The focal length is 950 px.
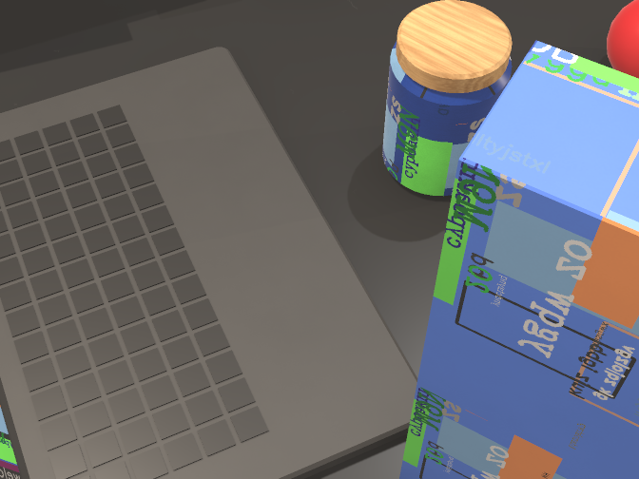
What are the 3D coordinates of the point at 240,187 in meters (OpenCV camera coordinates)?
(-0.051, -0.033, 0.610)

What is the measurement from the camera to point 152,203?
60.1cm

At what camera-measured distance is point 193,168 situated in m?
0.620

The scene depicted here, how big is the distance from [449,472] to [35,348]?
248mm

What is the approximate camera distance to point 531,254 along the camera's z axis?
0.288 m

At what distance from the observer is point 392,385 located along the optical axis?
0.529 m

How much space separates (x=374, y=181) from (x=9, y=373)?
0.842 ft

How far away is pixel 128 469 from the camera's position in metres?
0.501

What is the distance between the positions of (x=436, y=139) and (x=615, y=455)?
26.6 cm

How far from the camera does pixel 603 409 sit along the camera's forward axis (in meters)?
0.330

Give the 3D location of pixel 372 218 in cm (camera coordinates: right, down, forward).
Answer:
(3.4, -1.4, 61.2)

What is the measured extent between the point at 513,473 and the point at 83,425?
237 mm

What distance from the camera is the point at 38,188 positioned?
23.95 inches

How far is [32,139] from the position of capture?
2.076ft

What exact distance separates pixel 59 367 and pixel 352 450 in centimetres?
17.0

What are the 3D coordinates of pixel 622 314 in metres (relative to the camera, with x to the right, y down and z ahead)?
(0.091, 0.022, 0.286)

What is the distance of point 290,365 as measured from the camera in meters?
0.536

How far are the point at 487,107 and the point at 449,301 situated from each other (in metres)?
0.252
